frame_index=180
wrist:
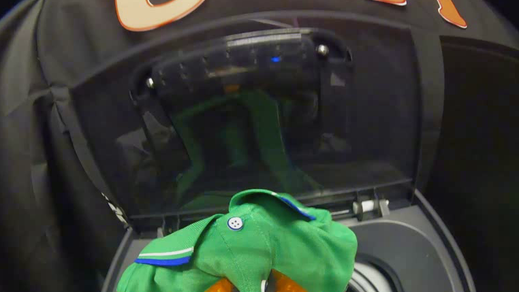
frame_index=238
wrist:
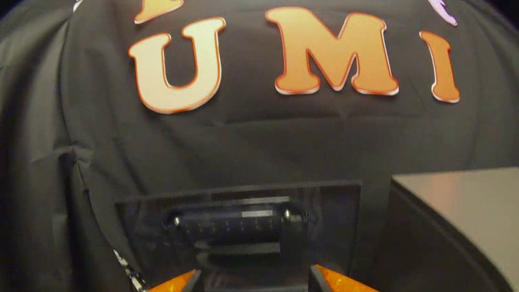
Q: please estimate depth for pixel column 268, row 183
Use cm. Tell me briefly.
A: Its depth is about 60.6 cm.
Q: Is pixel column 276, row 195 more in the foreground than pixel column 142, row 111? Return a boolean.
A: true
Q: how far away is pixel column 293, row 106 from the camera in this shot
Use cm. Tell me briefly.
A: Close to 56.6 cm.
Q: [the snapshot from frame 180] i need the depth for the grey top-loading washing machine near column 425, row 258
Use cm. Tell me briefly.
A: 15.6 cm or so.
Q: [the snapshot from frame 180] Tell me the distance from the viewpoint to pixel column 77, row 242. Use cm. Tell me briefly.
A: Approximately 47.3 cm.
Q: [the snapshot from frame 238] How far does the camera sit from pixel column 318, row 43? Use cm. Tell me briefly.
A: 52.6 cm.
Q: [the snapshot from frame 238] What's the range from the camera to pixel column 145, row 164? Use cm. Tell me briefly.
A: Depth: 64.1 cm.
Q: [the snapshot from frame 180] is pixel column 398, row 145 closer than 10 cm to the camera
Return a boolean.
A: false
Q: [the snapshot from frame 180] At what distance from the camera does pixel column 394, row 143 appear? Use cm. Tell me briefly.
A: Maybe 21.2 cm.
